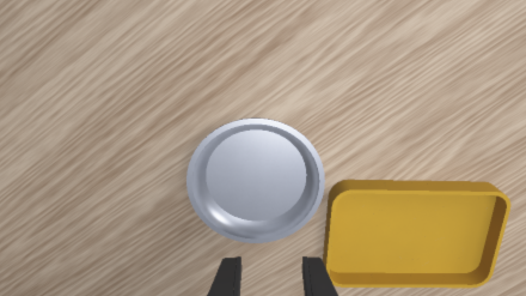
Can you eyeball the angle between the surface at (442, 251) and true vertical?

90 degrees

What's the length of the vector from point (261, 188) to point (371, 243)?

0.07 m

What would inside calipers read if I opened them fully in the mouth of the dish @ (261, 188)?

0.06 m

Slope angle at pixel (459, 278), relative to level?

85 degrees

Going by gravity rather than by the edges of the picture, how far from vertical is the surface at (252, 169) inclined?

90 degrees

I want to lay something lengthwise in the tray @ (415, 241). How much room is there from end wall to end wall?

0.09 m

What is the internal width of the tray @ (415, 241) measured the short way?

0.06 m

